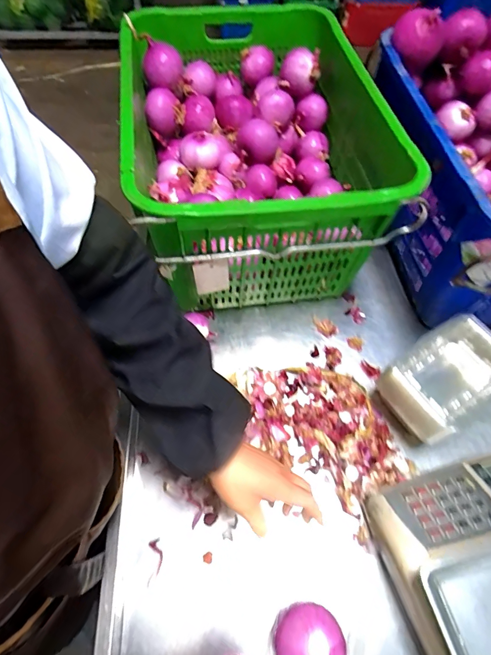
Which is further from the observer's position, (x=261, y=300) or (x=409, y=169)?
(x=261, y=300)

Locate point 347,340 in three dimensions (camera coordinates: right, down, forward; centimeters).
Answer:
(19.3, 2.5, 70.1)

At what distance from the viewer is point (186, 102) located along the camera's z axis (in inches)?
29.15

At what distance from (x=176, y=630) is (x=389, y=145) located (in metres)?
0.75

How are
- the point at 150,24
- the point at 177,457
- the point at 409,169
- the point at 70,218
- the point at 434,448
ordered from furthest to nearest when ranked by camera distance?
1. the point at 150,24
2. the point at 434,448
3. the point at 409,169
4. the point at 177,457
5. the point at 70,218

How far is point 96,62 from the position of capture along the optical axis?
7.138 ft

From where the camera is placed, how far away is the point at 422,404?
0.52 meters

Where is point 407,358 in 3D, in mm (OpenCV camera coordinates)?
(267, 51, 610)

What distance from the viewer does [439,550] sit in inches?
18.27

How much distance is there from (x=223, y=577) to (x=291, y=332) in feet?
1.33

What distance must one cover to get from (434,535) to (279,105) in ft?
2.49

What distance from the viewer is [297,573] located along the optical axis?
527 millimetres

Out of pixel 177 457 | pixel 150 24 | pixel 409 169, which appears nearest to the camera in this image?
pixel 177 457

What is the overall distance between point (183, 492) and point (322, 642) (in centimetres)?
25.3

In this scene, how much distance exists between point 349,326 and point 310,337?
0.09 meters

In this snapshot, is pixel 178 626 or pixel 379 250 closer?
pixel 178 626

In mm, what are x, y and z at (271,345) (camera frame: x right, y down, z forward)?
(48, 34, 690)

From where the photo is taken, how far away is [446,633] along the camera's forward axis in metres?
0.41

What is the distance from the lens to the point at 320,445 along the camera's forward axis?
59.4cm

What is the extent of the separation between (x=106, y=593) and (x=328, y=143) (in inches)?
33.31

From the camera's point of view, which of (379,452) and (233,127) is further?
(233,127)

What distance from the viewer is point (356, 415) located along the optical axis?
622mm

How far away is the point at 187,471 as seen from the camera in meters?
0.36
